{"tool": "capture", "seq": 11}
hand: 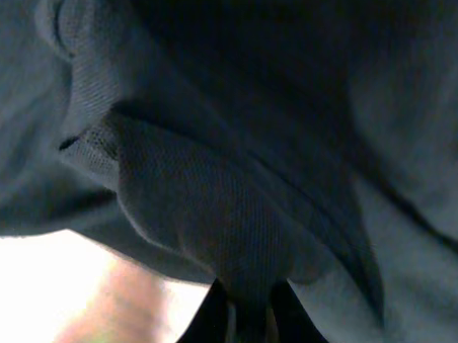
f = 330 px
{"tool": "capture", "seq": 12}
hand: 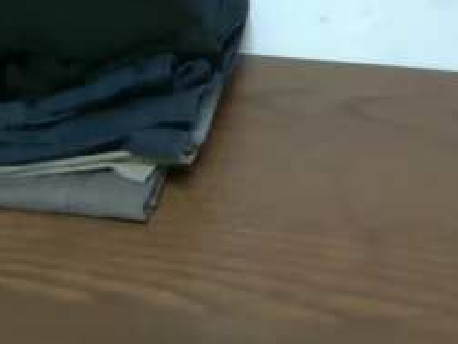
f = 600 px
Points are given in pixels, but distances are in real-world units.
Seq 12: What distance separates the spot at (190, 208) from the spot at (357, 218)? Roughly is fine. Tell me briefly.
Around 0.11 m.

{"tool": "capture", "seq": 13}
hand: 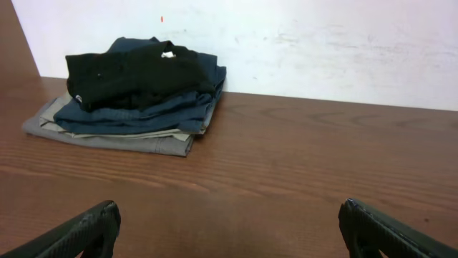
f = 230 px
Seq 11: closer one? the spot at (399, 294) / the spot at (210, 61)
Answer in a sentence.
The spot at (210, 61) is in front.

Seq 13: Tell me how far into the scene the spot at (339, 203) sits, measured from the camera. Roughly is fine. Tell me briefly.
Roughly 0.32 m from the viewpoint.

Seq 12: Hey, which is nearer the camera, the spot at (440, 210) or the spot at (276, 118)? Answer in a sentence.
The spot at (440, 210) is closer.

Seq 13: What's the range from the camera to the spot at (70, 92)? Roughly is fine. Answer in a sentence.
The spot at (70, 92) sits about 0.36 m away.

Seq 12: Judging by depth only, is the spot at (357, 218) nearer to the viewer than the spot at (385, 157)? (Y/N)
Y.

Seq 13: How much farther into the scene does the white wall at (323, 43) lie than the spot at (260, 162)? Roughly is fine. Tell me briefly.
0.15 m farther.

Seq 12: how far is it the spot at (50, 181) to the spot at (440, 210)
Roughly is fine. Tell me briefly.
Roughly 0.26 m in a straight line.

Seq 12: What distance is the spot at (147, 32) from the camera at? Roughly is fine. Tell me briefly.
Roughly 0.40 m from the viewpoint.

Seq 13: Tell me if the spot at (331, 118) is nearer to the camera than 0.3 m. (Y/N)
N.

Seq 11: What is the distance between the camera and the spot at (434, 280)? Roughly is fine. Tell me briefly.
Roughly 0.16 m from the viewpoint.

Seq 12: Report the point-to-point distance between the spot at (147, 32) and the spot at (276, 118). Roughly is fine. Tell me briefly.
Approximately 0.14 m.

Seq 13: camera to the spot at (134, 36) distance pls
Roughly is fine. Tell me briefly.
Looks like 0.54 m.

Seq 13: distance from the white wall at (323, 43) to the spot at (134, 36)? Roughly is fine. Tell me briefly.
~0.44 m

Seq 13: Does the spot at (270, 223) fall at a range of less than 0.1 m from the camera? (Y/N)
N.

